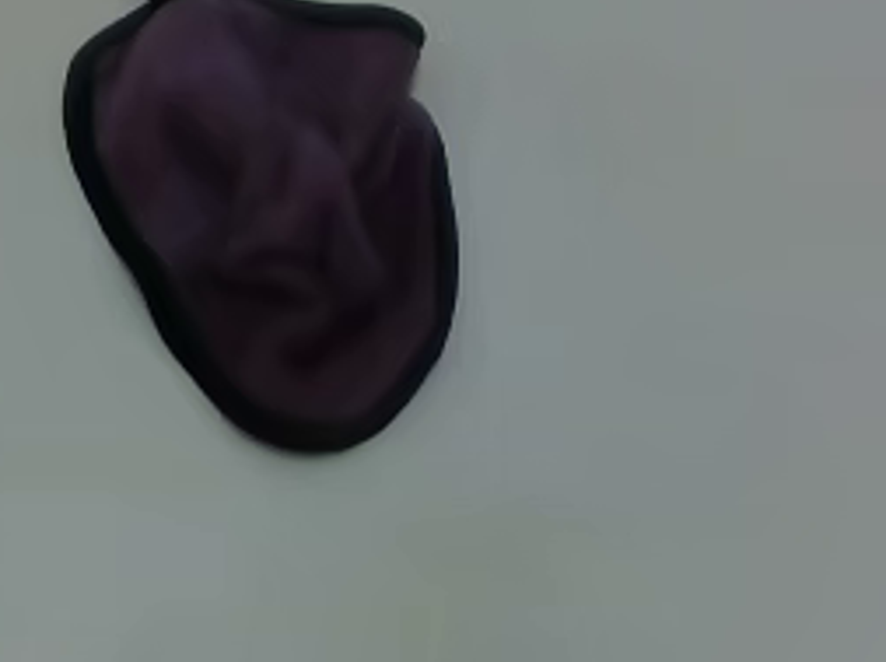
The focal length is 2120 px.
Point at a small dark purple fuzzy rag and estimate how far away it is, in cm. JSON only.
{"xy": [285, 211], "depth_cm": 58.1}
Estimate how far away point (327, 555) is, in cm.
56.2
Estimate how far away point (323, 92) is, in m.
0.617
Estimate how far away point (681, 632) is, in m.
0.556
